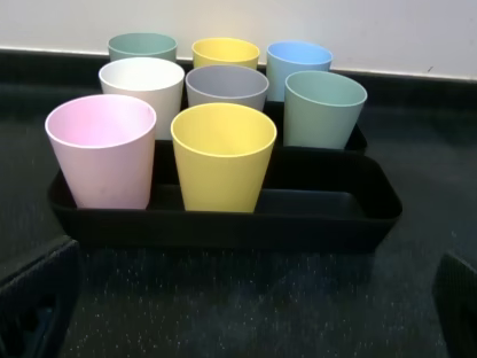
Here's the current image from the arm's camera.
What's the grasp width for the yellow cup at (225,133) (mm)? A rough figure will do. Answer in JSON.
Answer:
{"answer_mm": 64}
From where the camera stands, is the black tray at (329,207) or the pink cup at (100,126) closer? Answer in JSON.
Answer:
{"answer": "pink cup"}
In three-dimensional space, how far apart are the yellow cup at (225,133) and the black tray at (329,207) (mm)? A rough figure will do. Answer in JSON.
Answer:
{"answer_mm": 117}
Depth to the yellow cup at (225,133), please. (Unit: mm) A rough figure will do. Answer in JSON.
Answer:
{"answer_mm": 296}
